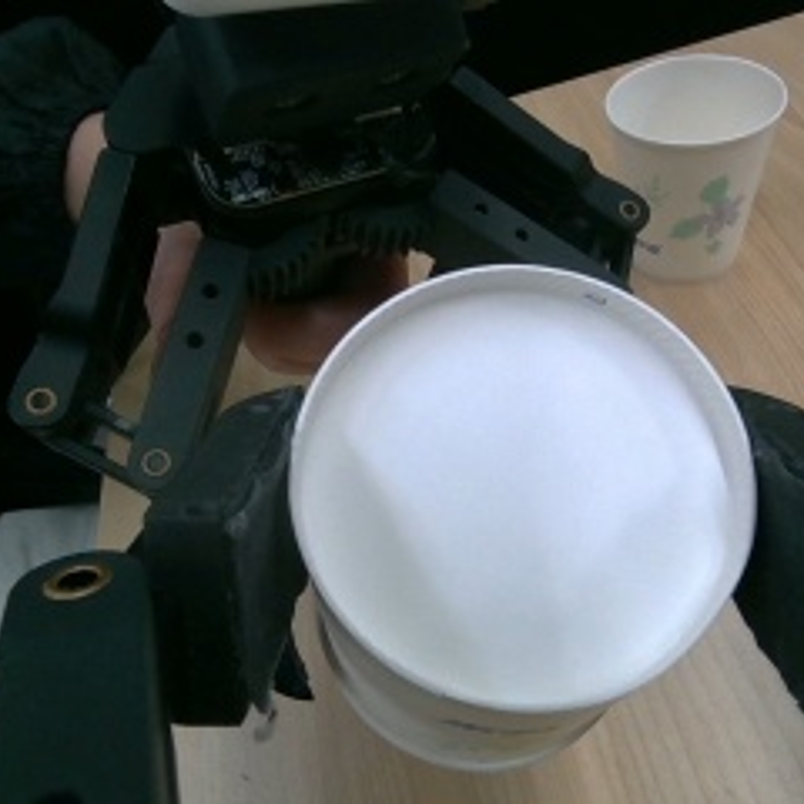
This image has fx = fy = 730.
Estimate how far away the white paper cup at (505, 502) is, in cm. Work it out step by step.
True size ≈ 5.0 cm
Edges: (366, 323), (645, 682)
Apparent size = √((645 − 366)² + (682 − 323)²) = 455 px
Depth = focal length × true size ÷ apparent size = 730 × 5.0 ÷ 455 = 8.0 cm
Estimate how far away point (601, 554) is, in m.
0.081
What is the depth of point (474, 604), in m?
0.079
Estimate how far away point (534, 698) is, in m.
0.076
